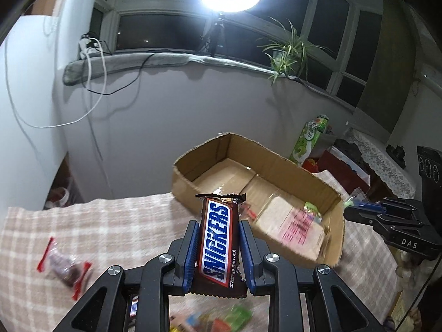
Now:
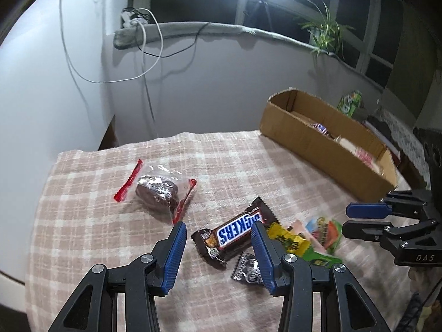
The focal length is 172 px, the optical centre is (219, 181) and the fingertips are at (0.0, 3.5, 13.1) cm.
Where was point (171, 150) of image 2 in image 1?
[81, 222]
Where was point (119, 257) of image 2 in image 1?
[47, 313]
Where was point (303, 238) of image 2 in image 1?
[181, 331]
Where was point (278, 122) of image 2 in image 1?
[183, 190]
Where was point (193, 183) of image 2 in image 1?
[87, 266]
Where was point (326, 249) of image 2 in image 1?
out of view
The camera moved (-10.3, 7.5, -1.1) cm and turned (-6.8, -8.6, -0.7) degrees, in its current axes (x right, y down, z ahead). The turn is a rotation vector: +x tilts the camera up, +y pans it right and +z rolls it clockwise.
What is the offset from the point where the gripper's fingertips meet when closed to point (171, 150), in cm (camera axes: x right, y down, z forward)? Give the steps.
Match in image 1: (81, 222)
Lens distortion: too large to triangulate
Depth by eye ≈ 22.7 cm
Right of the camera ≈ -6.6 cm
Down from the camera ≈ -4.1 cm
Offset = (right, down, depth) - fingertips = (-6.6, -4.1, 22.7) - (0.0, 3.5, 13.1) = (-6.6, -7.6, 9.6) cm
Between the fingers? no
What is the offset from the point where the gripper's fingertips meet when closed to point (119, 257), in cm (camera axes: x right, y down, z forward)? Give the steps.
Match in image 1: (47, 313)
Lens distortion: too large to triangulate
Depth by eye ≈ 13.2 cm
Right of the camera ≈ -9.4 cm
Down from the camera ≈ 7.2 cm
Offset = (right, down, depth) - fingertips = (-9.4, 7.2, 13.2) - (0.0, 3.5, 13.1) = (-9.4, 3.7, 0.1) cm
Between the fingers? no
